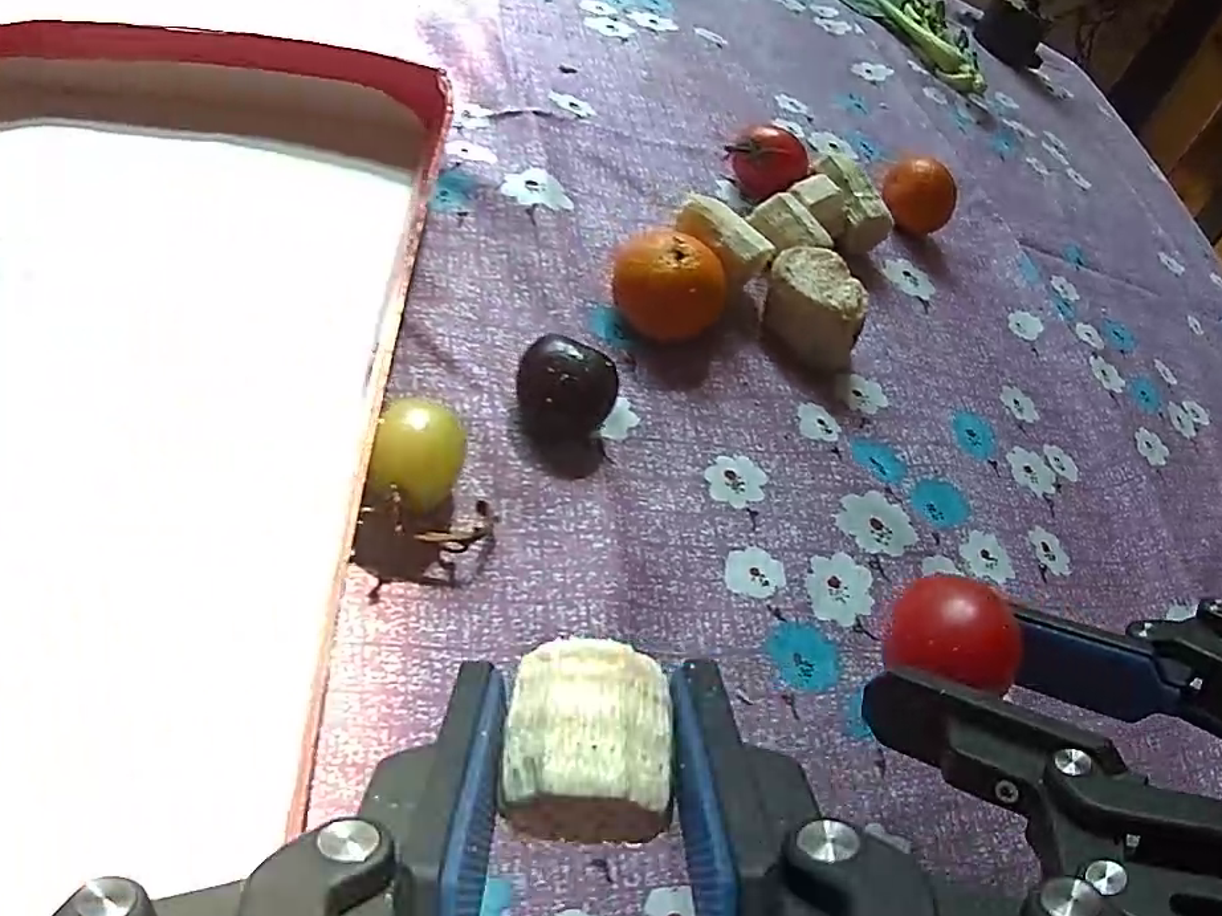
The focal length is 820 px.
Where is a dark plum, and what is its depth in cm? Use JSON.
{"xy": [566, 386], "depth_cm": 21.4}
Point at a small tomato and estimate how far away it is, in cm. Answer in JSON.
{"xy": [769, 161], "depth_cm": 30.3}
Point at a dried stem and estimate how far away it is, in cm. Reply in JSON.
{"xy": [438, 536], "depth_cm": 19.4}
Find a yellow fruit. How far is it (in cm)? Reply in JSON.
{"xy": [418, 452], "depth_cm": 19.1}
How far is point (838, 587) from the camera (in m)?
0.226
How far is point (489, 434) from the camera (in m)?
0.221
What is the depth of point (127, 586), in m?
0.169
